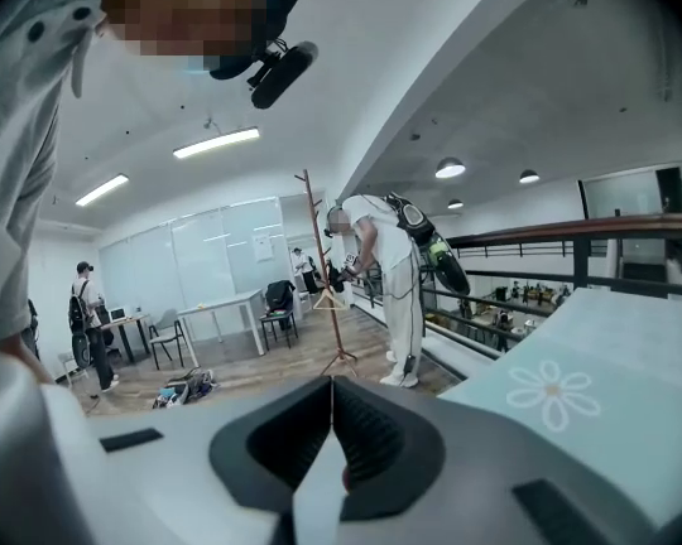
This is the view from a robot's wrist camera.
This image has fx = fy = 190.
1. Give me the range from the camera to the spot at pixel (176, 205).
275 centimetres.
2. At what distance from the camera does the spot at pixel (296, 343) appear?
226 centimetres.
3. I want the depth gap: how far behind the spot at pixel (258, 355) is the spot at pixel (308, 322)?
101 centimetres.
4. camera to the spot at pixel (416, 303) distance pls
112 centimetres.
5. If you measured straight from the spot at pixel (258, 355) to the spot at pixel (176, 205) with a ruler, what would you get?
313 centimetres.
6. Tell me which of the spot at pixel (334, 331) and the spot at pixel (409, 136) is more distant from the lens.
The spot at pixel (409, 136).
